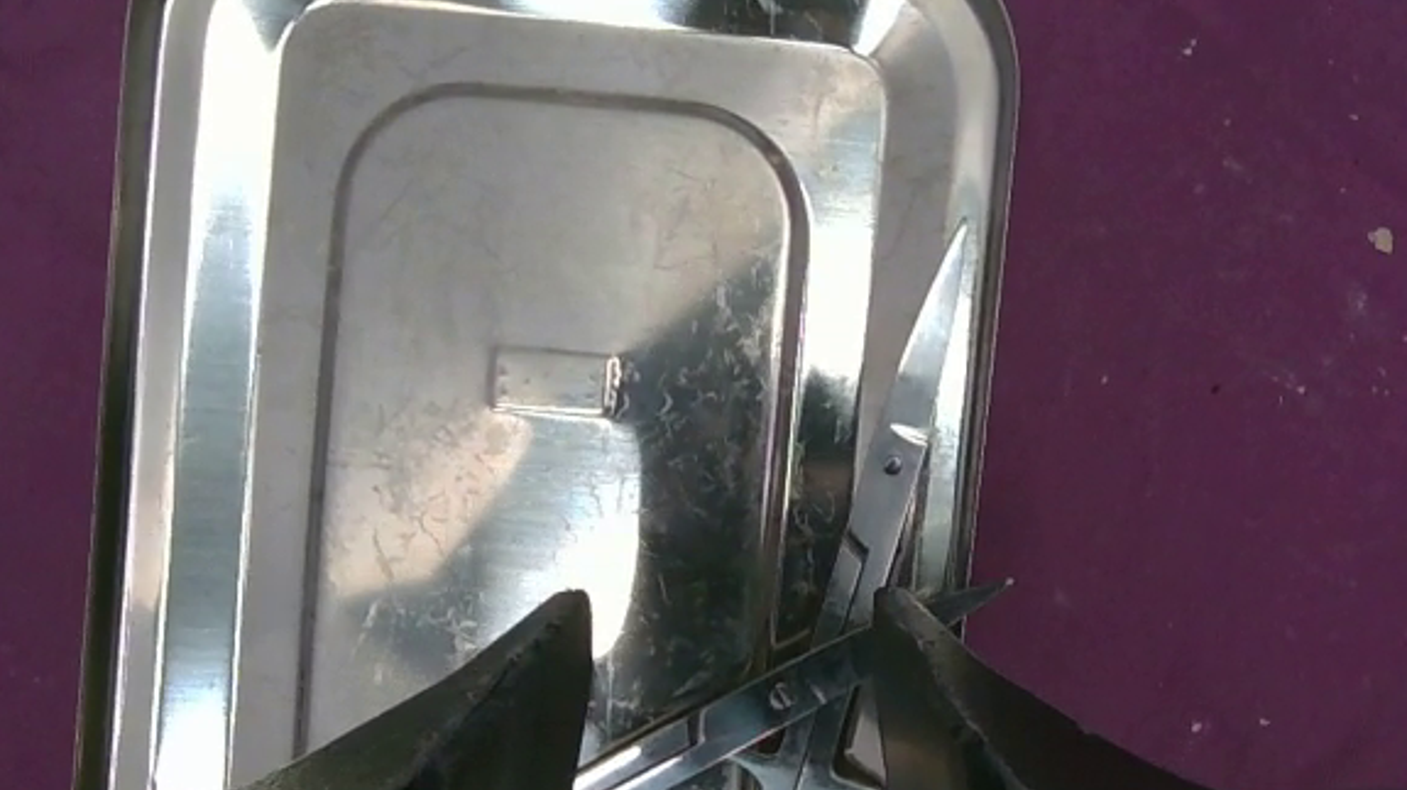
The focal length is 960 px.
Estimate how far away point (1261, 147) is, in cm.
18.1
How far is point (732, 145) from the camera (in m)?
0.183
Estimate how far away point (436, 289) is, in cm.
18.5
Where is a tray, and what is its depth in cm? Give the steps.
Pixel: (529, 177)
Opposite edges: (111, 332), (982, 388)
Apparent span = sqrt((982 - 111)**2 + (388 - 332)**2) = 873 px
True span ~ 17.1 cm
Depth = focal length * true span / apparent span = 960 * 17.1 / 873 = 18.8 cm
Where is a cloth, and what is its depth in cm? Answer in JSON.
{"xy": [1268, 490], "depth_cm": 18.4}
